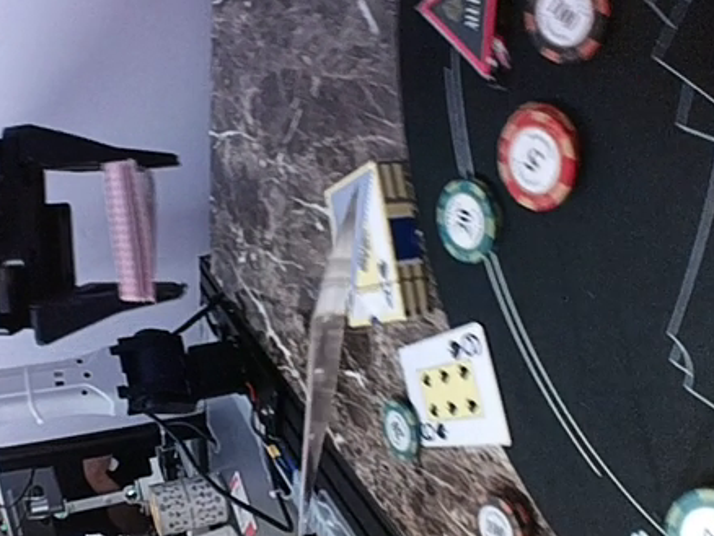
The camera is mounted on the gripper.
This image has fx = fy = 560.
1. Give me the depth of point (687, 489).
0.174 metres
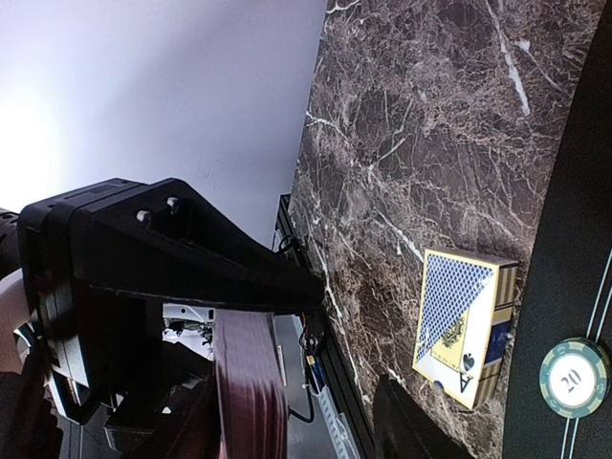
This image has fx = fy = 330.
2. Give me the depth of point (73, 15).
0.335 metres
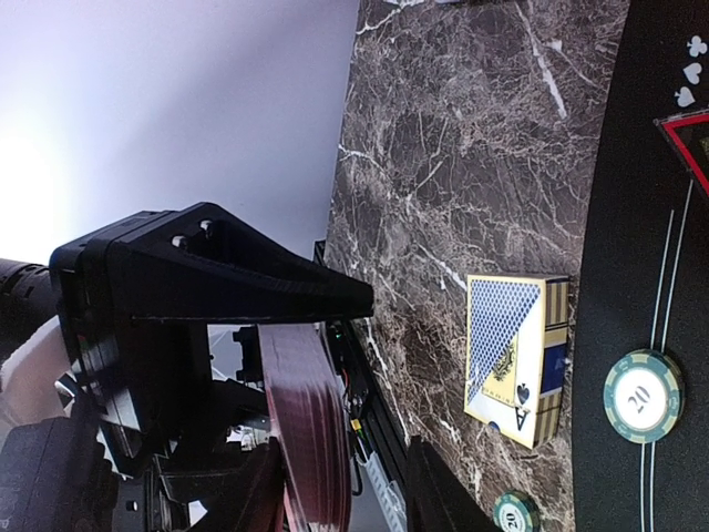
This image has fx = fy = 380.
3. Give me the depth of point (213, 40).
0.429 metres
